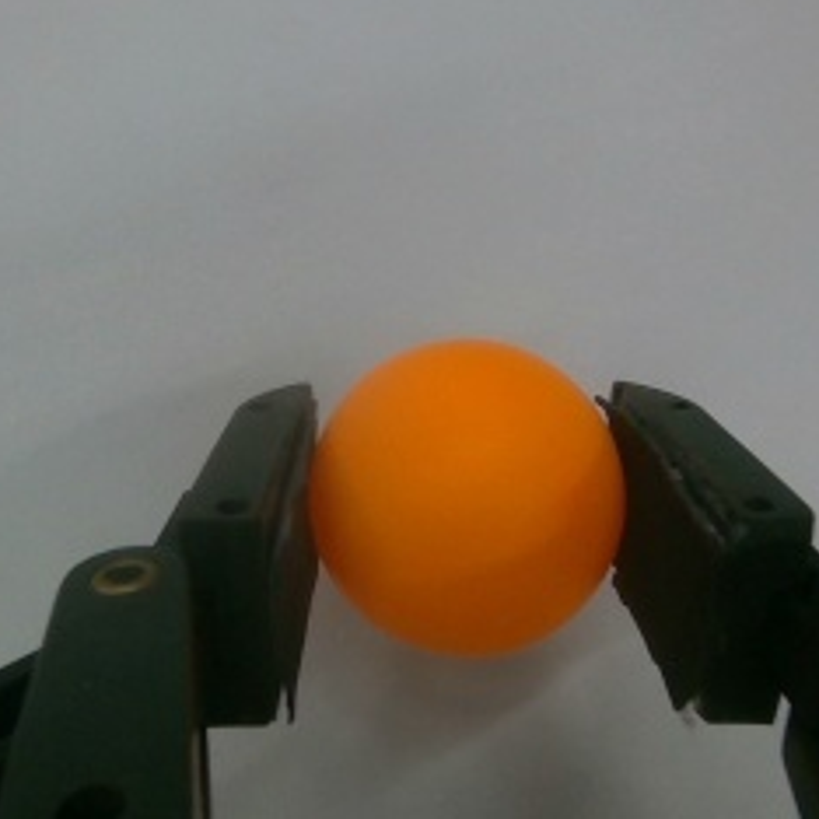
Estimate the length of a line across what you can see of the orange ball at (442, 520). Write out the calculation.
Physical size: about 3.4 cm
Edges: (357, 606), (575, 388)
Apparent size = sqrt((575 - 357)^2 + (606 - 388)^2) = 308 px
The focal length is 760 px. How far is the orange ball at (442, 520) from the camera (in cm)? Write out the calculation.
Distance from the camera = focal length * physical size / apparent size = 760 * 3.4 / 308 = 8.4 cm
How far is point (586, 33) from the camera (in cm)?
19.1
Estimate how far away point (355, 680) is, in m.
0.12
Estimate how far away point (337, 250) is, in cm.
15.6
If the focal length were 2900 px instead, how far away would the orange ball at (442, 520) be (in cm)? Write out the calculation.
Distance from the camera = focal length * physical size / apparent size = 2900 * 3.4 / 308 = 32.0 cm
